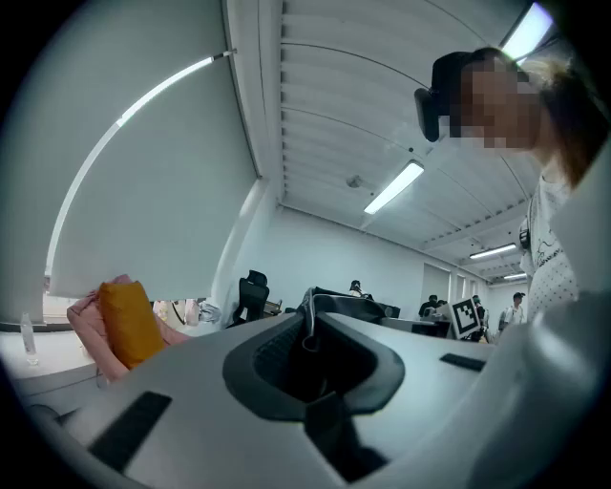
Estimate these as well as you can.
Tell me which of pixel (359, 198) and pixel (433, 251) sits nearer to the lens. Pixel (359, 198).
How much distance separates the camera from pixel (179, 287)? 3.5 feet.
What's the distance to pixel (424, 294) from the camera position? 9.6 feet.
